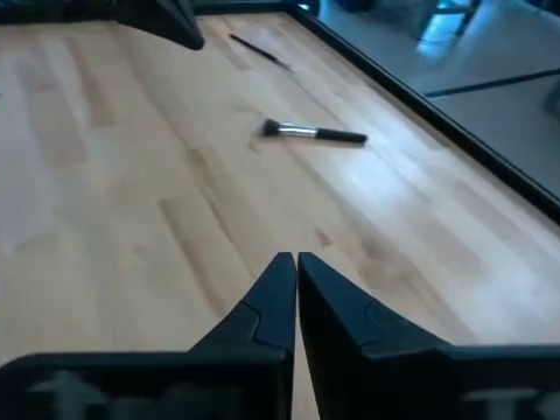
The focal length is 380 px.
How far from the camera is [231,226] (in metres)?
0.355

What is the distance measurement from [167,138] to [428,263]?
30.6 centimetres

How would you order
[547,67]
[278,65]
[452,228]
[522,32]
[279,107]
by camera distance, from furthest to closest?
[522,32]
[547,67]
[278,65]
[279,107]
[452,228]

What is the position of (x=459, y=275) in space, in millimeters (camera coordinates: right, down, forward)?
(170, 63, 368)

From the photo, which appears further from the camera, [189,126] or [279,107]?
[279,107]

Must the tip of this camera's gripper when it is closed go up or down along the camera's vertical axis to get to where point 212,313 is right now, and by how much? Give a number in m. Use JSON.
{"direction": "down", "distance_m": 0.062}

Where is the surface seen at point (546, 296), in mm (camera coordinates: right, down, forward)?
(254, 83, 371)

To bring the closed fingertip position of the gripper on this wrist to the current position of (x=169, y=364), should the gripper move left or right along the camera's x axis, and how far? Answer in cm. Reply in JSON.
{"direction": "left", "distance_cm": 1.7}

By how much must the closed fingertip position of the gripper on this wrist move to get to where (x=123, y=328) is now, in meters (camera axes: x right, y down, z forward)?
(-0.120, 0.068, 0.161)

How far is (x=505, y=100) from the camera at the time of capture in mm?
2662

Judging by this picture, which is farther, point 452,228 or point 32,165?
point 452,228

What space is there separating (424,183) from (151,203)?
12.23 inches

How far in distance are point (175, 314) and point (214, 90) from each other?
1.080 ft

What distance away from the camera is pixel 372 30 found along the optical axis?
10.193 feet

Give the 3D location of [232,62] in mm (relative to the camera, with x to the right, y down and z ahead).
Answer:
(-72, -225, 574)

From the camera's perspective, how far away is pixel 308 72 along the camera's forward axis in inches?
23.43

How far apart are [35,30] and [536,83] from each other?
11.411 feet

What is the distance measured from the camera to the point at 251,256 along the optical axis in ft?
1.104

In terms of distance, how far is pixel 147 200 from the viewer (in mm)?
357

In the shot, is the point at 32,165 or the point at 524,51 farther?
the point at 524,51

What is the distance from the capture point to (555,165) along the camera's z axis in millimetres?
2195

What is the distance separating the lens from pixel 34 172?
0.353m

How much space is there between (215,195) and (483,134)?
231.9cm

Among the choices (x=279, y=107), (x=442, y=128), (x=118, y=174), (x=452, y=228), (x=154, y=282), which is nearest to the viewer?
(x=154, y=282)

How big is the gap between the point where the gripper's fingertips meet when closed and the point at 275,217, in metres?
0.265

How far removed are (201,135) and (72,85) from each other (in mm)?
179

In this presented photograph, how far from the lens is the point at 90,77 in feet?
1.567
